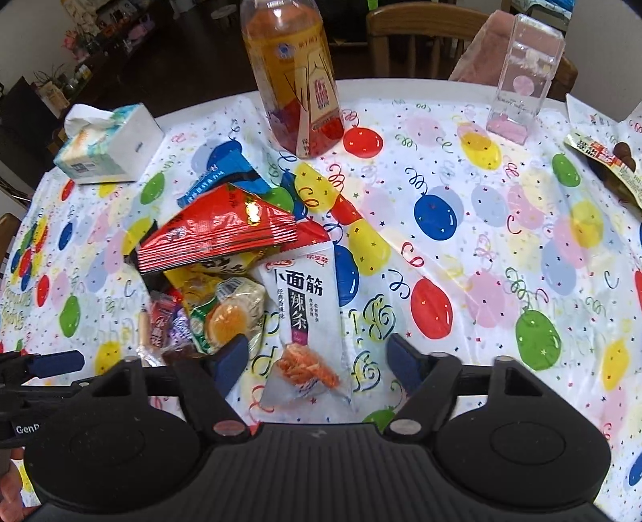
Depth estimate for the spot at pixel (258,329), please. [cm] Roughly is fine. 22 cm
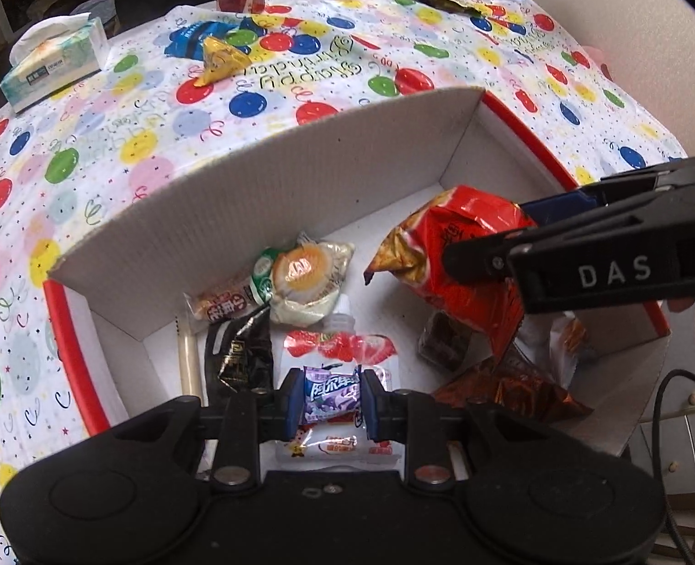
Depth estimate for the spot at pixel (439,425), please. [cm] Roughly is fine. 8 cm
